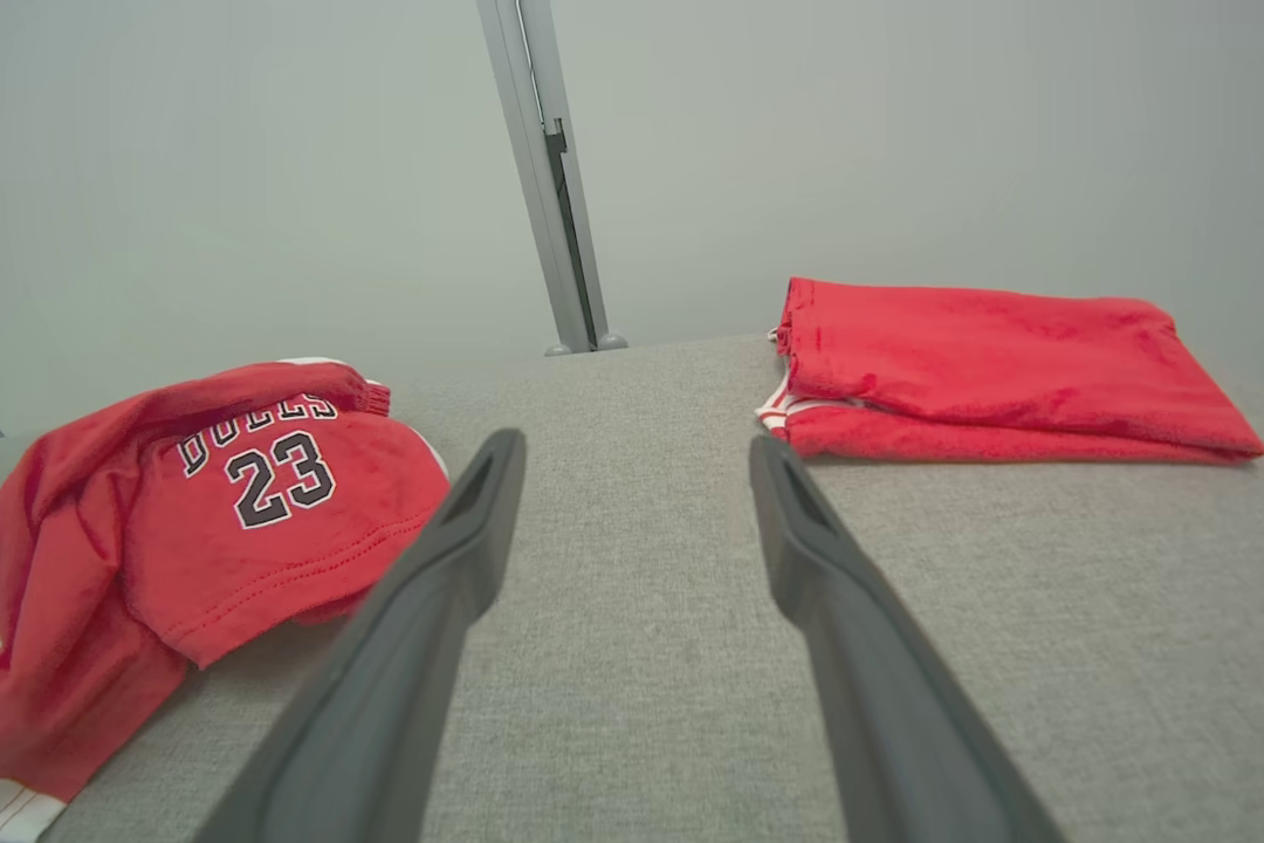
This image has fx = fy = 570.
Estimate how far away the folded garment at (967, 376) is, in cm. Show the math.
True span ≈ 20.0 cm
Edges: (786, 365), (1223, 392)
Apparent span = √((1223 - 786)² + (392 - 365)²) = 438 px
Depth = focal length · true span / apparent span = 570 · 20.0 / 438 = 26.0 cm
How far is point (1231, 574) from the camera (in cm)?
19.3
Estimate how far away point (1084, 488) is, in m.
0.24
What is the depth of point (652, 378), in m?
0.37
